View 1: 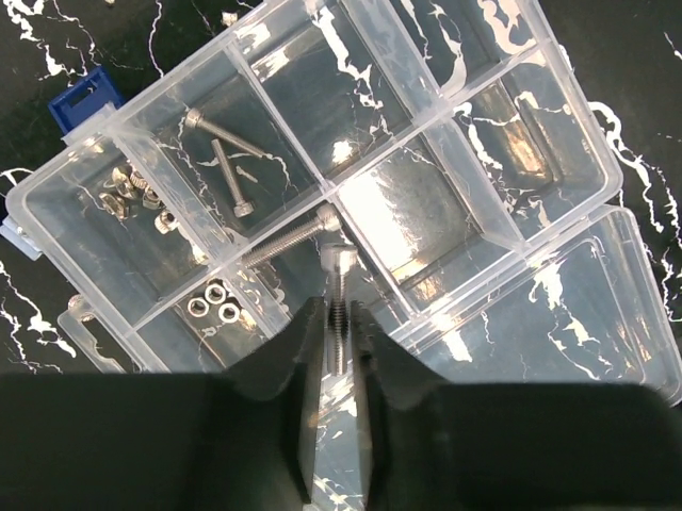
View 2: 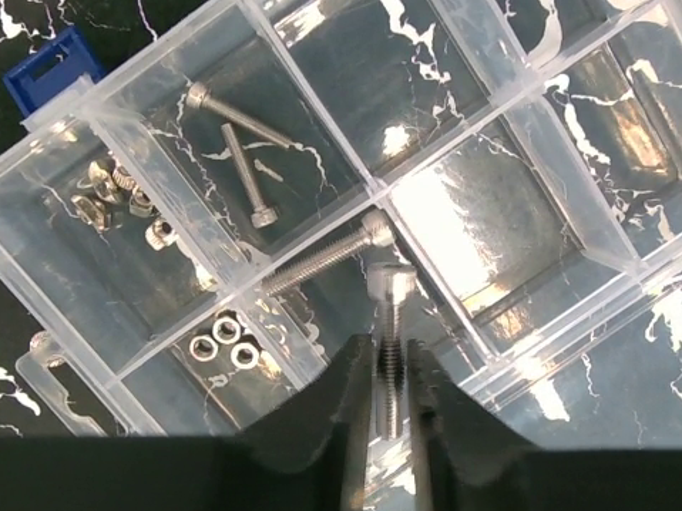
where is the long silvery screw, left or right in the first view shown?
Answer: Left
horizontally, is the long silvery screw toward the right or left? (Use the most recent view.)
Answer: Left
